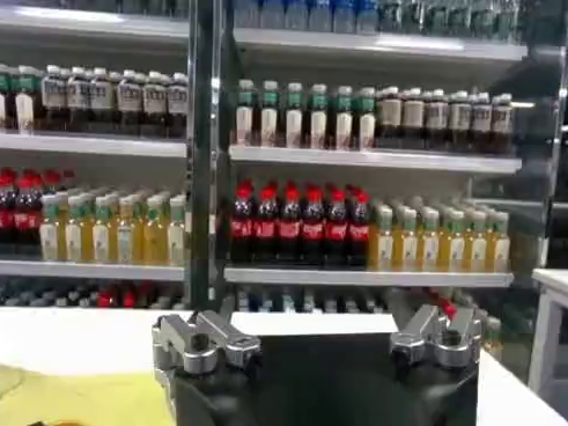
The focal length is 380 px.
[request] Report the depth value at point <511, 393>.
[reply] 42.7 centimeters
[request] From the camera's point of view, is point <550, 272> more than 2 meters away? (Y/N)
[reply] N
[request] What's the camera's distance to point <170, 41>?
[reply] 119.6 centimeters
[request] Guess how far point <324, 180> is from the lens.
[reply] 141.6 centimeters
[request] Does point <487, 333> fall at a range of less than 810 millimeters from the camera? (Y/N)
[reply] N
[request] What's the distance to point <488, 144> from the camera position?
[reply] 116.7 centimeters
